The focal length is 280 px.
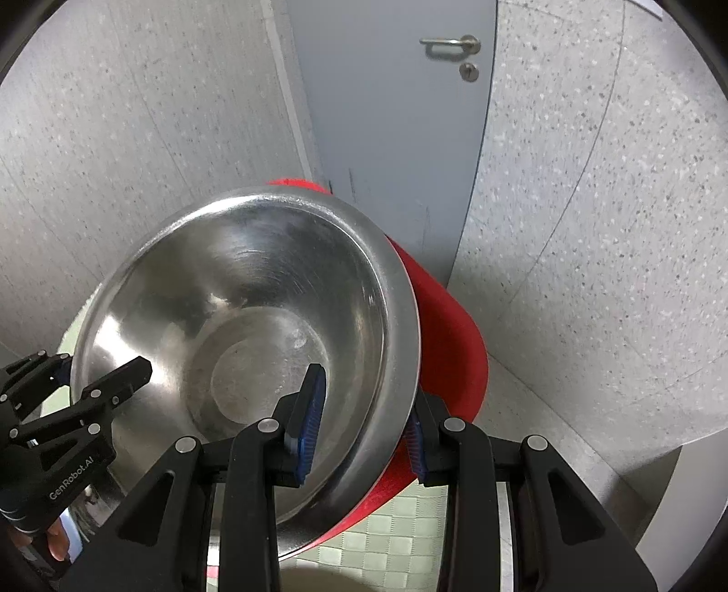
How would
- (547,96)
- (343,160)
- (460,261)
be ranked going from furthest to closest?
(343,160), (460,261), (547,96)

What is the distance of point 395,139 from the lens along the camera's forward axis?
77.0 cm

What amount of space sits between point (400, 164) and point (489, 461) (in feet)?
3.038

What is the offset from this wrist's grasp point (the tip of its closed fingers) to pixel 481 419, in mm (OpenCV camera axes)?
(465, 408, 803)

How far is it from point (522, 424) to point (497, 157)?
951mm

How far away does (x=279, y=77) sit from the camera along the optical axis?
819 millimetres

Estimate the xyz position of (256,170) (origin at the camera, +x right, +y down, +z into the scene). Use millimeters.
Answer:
(-452, -584, 1089)

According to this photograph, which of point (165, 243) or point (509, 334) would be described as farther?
point (509, 334)

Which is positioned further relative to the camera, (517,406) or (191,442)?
(517,406)

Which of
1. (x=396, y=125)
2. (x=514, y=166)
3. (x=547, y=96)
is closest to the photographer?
(x=547, y=96)

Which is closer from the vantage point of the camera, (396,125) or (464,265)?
(396,125)

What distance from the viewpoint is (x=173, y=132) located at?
70.9 cm

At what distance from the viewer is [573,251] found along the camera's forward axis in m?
0.493

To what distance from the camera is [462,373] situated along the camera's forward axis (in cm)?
10.7

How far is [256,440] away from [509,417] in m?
1.129

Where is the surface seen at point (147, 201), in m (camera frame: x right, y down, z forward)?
(-0.821, -0.392, 0.809)

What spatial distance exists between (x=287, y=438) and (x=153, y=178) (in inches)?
45.30

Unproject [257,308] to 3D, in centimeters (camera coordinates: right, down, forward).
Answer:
(-6.9, 0.4, 18.4)

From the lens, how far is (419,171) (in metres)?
0.791

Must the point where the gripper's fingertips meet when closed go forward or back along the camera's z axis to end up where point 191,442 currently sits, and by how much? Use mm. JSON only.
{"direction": "back", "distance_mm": 67}

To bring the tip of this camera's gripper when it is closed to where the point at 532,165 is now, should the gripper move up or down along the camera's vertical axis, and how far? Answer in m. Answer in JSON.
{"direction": "up", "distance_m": 0.320}

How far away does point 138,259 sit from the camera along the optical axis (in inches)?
5.47

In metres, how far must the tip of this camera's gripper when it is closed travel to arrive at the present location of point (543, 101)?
0.561

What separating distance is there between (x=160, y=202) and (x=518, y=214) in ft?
3.983

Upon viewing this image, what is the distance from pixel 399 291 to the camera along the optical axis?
10.4cm

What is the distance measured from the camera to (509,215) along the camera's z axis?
59.3 cm

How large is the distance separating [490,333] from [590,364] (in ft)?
1.373
